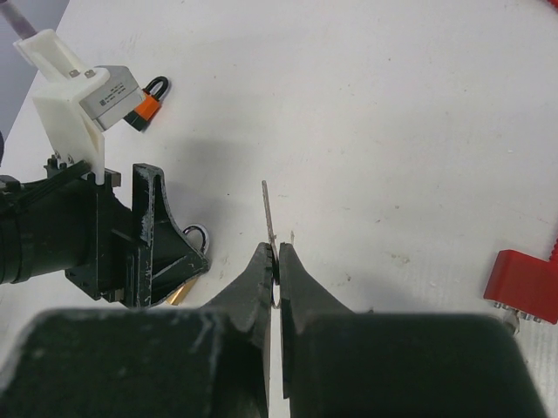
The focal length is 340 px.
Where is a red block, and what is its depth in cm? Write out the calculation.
Position in the image: (524, 280)
Edge pixels: (520, 309), (537, 259)
Size in the image = √((537 − 520)² + (309 − 259)²) = 53 px
Actual size ≈ 2.9 cm
Distance from the camera = focal length × actual size / size in the image = 340 × 2.9 / 53 = 18.6 cm
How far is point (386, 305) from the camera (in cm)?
23.0
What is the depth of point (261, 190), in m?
0.307
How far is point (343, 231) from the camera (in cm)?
26.0
